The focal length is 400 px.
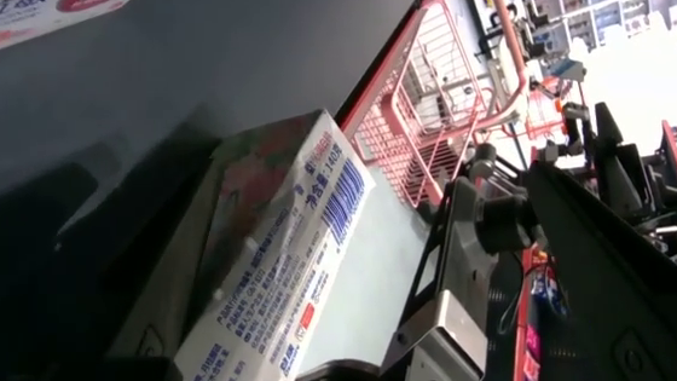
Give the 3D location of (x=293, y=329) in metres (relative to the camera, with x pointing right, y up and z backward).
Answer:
(-0.013, -0.041, -0.116)

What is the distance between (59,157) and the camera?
0.418ft

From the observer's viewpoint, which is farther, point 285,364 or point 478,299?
point 478,299

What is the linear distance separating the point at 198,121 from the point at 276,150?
52mm

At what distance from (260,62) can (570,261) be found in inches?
6.79

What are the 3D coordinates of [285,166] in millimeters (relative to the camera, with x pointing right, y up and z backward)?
(-17, 8, -131)

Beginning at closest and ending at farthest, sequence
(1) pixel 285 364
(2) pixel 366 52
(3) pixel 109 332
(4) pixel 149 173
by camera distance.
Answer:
(3) pixel 109 332, (1) pixel 285 364, (4) pixel 149 173, (2) pixel 366 52

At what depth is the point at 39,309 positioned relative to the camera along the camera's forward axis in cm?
12.1

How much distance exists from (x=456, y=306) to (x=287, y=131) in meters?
0.457

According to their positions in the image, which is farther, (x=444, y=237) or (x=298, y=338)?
(x=444, y=237)

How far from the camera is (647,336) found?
0.075 metres

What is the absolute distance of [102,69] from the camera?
0.456 ft

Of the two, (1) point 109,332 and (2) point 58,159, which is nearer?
(1) point 109,332

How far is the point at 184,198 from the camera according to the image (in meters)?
0.103

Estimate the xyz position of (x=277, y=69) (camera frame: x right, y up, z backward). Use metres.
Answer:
(-0.034, 0.068, -0.222)

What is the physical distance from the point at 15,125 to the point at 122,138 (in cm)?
3.2

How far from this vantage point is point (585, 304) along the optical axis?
95 mm

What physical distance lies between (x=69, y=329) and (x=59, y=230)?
0.032 m

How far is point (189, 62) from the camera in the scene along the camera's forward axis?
0.170 m

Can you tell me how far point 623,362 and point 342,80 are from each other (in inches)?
9.43

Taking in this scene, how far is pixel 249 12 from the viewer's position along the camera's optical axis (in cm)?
20.5

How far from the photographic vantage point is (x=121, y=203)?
144 millimetres

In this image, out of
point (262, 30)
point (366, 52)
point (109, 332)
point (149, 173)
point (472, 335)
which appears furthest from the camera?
point (472, 335)
